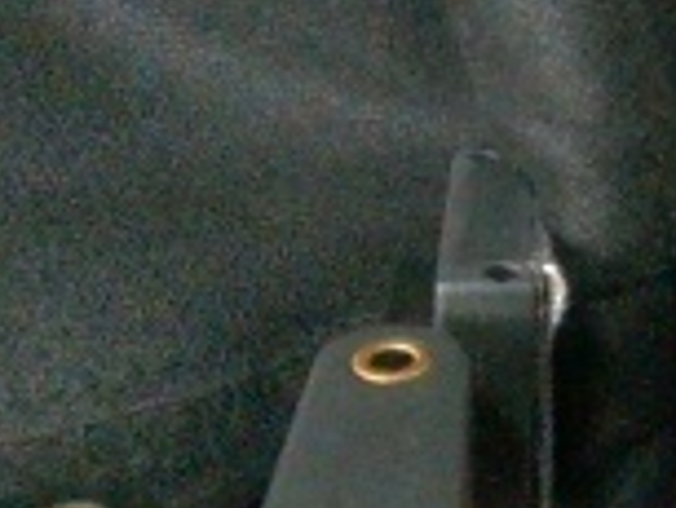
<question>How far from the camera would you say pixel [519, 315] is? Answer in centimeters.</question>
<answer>8.0 cm</answer>
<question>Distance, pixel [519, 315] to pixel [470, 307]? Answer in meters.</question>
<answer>0.004 m</answer>
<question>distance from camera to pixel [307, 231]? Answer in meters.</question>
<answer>0.136 m</answer>
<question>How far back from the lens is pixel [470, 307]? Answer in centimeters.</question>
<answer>8.1 cm</answer>
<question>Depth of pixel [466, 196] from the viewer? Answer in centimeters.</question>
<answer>9.4 cm</answer>
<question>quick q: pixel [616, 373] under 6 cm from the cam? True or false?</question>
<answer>false</answer>
